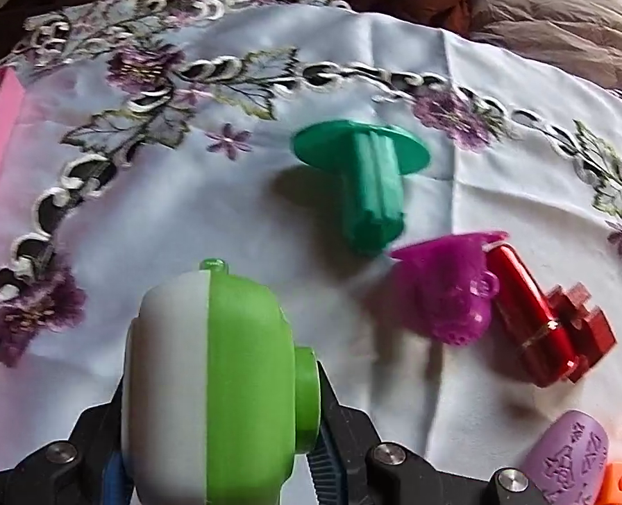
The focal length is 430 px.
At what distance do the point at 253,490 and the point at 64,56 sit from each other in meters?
0.375

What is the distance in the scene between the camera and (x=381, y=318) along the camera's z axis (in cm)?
19.3

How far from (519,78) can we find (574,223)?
15.2cm

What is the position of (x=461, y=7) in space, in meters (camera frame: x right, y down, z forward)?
(0.220, -0.324, 0.486)

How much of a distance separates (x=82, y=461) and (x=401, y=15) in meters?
0.576

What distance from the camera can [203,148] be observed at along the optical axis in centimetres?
23.3

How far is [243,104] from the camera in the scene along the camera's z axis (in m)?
0.257

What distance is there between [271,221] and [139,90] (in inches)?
6.12

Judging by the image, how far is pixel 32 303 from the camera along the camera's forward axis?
0.590ft

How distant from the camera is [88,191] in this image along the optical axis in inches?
8.88

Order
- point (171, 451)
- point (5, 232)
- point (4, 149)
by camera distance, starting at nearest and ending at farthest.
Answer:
point (171, 451) → point (5, 232) → point (4, 149)

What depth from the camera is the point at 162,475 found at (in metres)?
0.069

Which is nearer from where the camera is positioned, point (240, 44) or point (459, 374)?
point (459, 374)

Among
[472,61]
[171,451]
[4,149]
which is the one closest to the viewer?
[171,451]

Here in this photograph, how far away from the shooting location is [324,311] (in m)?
0.192

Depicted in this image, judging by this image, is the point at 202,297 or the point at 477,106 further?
the point at 477,106

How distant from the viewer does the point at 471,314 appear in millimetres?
170

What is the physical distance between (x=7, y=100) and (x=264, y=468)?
1.001 ft

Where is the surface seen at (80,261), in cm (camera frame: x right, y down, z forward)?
(-11.4, 0.4, 19.0)

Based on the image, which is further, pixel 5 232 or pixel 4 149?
pixel 4 149

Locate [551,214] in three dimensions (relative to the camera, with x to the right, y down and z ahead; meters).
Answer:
(0.154, -0.024, 0.239)

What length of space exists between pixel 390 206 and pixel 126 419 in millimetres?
144

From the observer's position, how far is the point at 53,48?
1.014 feet
